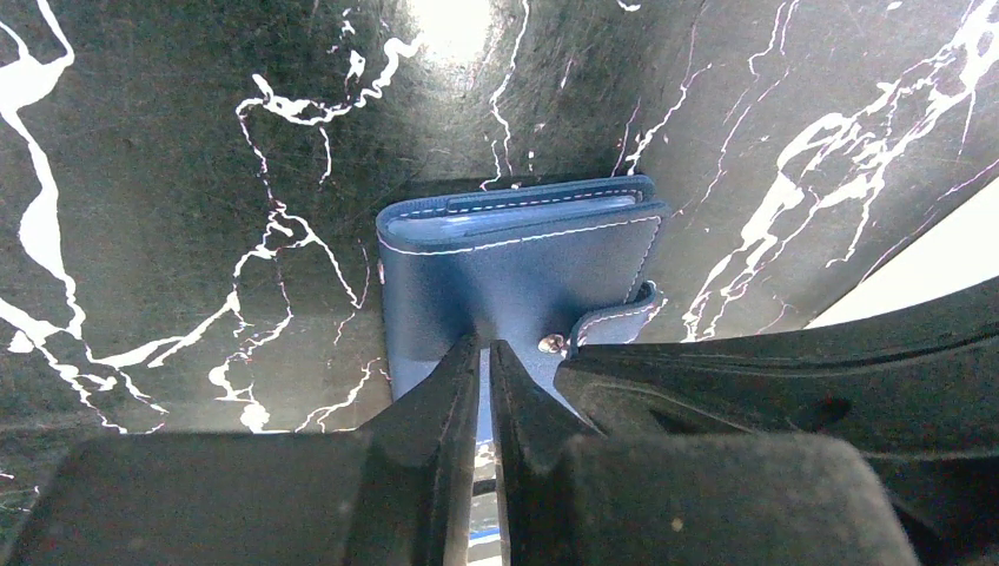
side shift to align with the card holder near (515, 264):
Right 0.3 inches.
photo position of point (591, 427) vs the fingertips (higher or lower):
Lower.
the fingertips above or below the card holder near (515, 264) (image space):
Below.
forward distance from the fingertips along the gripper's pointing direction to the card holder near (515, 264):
0.3 inches.
